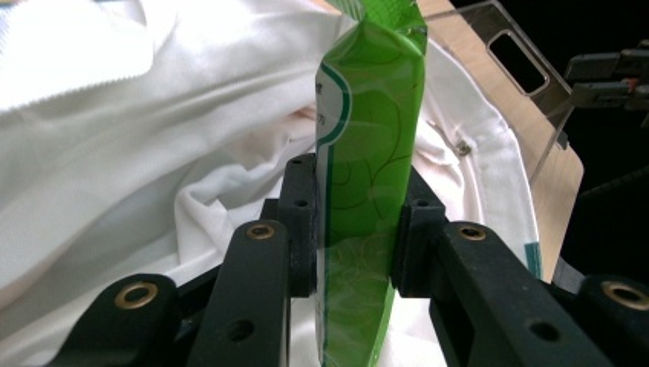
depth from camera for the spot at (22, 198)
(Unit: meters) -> 0.099
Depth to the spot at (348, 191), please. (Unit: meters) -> 0.082
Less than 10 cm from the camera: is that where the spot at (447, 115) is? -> nope
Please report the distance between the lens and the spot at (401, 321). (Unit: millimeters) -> 188
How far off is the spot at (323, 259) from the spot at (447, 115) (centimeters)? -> 16.5
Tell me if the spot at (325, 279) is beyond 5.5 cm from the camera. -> yep
